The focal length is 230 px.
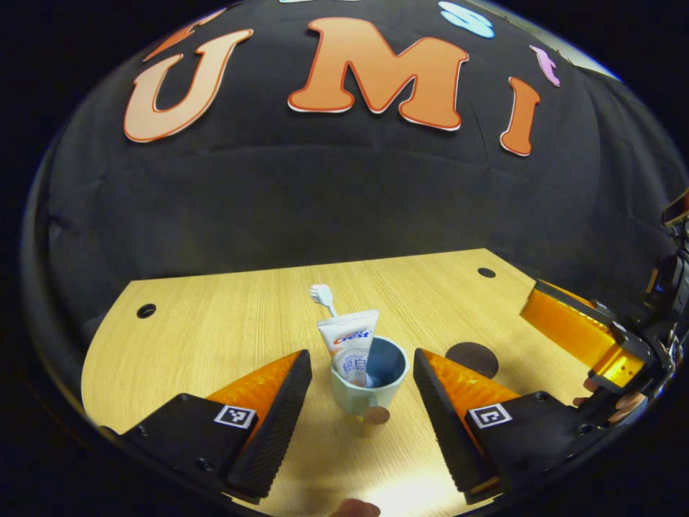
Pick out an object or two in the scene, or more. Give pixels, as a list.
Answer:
- toothbrush (323,298)
- cup (369,380)

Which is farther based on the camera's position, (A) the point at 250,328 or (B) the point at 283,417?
(A) the point at 250,328

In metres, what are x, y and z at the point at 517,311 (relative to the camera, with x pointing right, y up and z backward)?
(0.396, -0.139, -0.407)

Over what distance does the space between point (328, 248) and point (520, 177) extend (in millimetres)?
608

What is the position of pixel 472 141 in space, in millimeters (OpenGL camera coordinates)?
(308, 333, -431)

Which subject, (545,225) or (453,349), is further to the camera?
(545,225)

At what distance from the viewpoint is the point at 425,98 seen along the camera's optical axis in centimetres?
35.0

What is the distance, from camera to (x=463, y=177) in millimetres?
491

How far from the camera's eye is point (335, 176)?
1.447 ft

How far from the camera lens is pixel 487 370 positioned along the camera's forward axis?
27.8cm

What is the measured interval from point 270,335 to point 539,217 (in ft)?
2.94

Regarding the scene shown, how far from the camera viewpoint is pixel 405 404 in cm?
23.9

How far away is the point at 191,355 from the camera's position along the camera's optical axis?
29.8 cm

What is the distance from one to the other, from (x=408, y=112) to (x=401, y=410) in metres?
0.59

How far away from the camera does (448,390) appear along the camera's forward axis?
0.09 m

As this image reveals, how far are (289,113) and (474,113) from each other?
428 mm

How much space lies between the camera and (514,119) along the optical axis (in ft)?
1.25

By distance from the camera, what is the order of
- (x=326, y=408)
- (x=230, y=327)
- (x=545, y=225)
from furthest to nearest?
(x=545, y=225)
(x=230, y=327)
(x=326, y=408)
